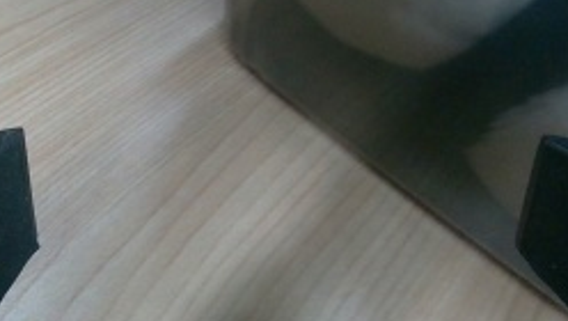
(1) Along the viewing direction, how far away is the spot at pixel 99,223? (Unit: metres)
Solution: The camera is 0.159 m from the spot at pixel 99,223.
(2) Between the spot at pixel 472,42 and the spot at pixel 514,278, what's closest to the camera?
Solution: Pretty sure it's the spot at pixel 472,42.
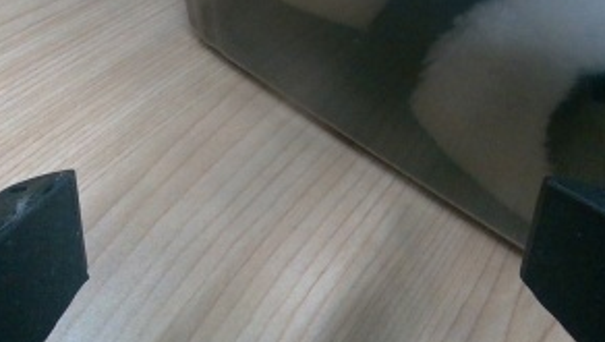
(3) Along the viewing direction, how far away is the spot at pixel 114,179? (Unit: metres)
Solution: The camera is 0.144 m from the spot at pixel 114,179.
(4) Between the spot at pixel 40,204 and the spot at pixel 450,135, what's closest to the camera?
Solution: Pretty sure it's the spot at pixel 40,204.
